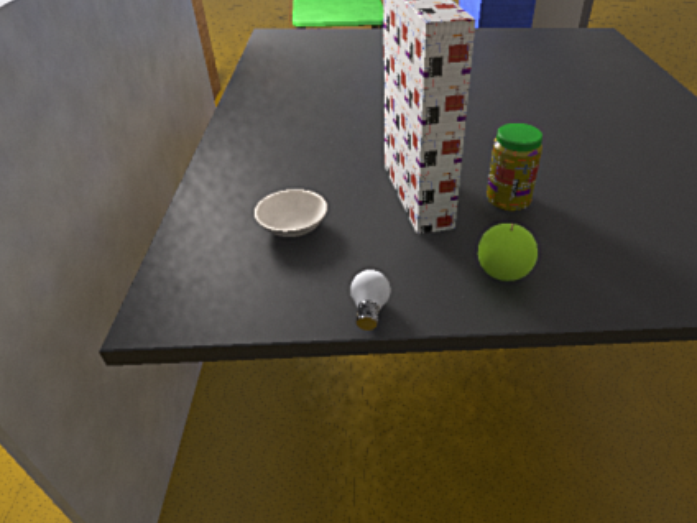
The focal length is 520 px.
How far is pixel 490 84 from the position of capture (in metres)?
1.185

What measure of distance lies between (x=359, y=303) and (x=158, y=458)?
807 mm

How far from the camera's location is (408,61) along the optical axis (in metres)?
0.668

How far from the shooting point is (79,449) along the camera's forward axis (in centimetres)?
89.4

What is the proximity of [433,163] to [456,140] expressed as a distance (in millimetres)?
43

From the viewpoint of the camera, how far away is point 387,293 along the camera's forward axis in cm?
63.6

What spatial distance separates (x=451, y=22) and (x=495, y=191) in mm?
291

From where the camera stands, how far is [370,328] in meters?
0.613

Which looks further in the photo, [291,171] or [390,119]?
[291,171]

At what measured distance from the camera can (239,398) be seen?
4.613 feet

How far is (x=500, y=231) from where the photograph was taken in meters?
0.654

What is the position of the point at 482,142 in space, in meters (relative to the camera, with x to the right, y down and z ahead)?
(0.260, -0.231, 0.977)

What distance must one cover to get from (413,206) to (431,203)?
0.118 ft

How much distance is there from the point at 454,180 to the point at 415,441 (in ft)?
2.577

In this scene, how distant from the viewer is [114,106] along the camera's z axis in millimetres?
1041

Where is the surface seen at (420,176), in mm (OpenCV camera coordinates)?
(99, -117, 705)

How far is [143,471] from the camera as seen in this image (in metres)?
1.122

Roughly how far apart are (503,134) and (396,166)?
17.6 cm

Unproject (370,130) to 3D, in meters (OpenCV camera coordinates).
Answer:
(0.047, -0.260, 1.029)
